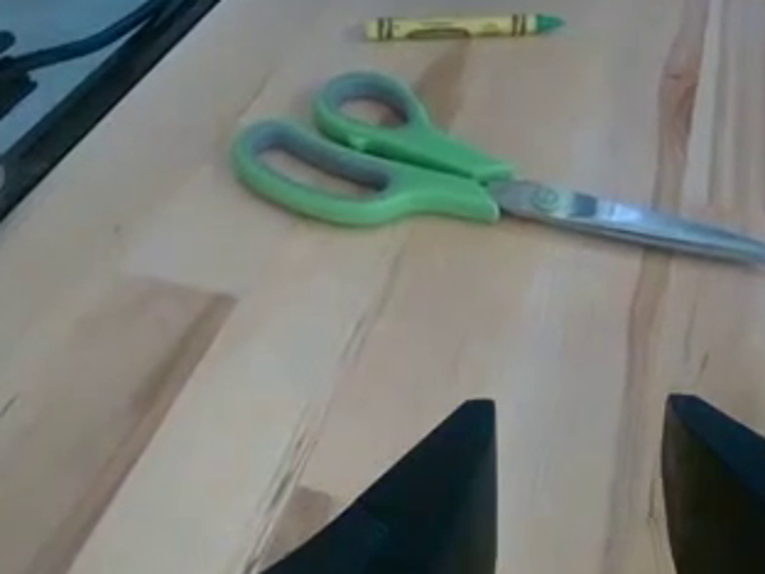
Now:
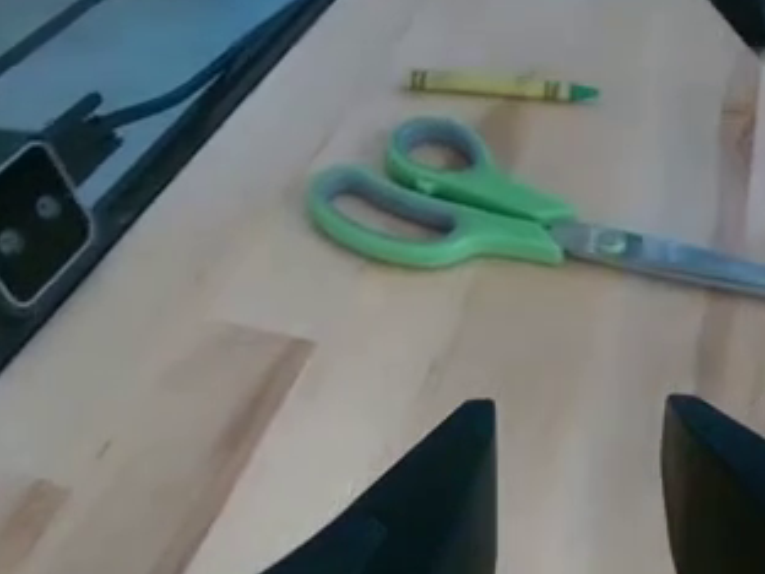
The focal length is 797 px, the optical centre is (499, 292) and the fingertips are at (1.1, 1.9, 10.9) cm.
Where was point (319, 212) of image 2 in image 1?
[247, 166]
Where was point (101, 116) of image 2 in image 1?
[14, 57]
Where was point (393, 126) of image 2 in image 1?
[324, 82]
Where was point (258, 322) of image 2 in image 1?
[179, 277]
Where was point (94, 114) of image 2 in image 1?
[5, 54]
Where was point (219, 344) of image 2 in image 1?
[136, 299]
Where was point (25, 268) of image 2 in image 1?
out of view
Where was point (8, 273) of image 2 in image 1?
out of view
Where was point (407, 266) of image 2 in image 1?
[337, 222]
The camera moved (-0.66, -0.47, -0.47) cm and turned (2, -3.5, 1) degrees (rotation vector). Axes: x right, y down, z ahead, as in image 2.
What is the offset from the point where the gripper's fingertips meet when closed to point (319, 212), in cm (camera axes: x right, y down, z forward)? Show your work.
In image 1: (247, 166)
Lens distortion: small, but the parallax is too slight for a reliable depth
Estimated depth: about 29.6 cm
Right of the camera = (x - centre x) * depth / focal length = (319 - 499) * 29.6 / 797 = -6.7 cm
Down from the camera = (y - centre y) * depth / focal length = (212 - 292) * 29.6 / 797 = -3.0 cm
From the fingertips = (right, down, depth) - fingertips = (-6.7, -3.0, 29.6) - (1.1, 1.9, 10.9) = (-7.8, -4.9, 18.7) cm
Between the fingers? no
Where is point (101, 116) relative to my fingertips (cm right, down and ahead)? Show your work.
In image 1: (14, 57)
Lens distortion: small, but the parallax is too slight for a reliable depth
Estimated depth: about 29.6 cm
Right of the camera = (x - centre x) * depth / focal length = (101 - 499) * 29.6 / 797 = -14.8 cm
Down from the camera = (y - centre y) * depth / focal length = (116 - 292) * 29.6 / 797 = -6.5 cm
From the fingertips = (right, down, depth) - fingertips = (-14.8, -6.5, 29.6) - (1.1, 1.9, 10.9) = (-15.9, -8.4, 18.7) cm
Between the fingers? no
